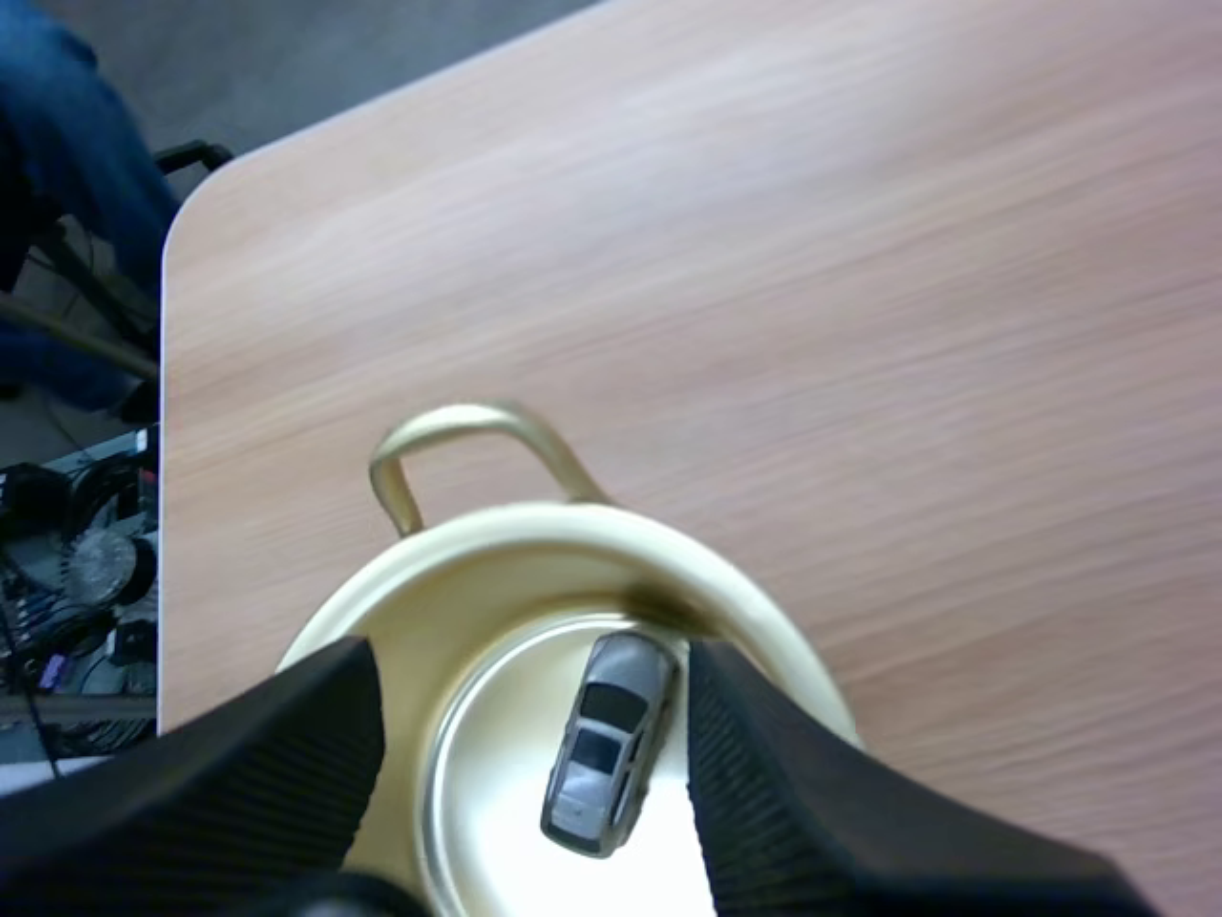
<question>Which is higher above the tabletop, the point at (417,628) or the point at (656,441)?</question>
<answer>point at (417,628)</answer>
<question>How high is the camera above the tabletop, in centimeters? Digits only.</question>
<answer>24.1</answer>
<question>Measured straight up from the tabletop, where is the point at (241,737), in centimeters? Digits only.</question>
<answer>17.2</answer>
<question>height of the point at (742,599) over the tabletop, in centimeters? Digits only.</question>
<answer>7.0</answer>
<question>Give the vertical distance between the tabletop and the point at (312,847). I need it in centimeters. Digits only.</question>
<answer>15.3</answer>
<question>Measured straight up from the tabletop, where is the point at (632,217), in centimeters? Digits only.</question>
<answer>0.0</answer>
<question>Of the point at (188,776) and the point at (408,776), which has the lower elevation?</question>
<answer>point at (408,776)</answer>
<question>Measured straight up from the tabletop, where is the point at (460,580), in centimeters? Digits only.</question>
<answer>5.3</answer>
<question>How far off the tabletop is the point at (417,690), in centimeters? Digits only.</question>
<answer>2.4</answer>
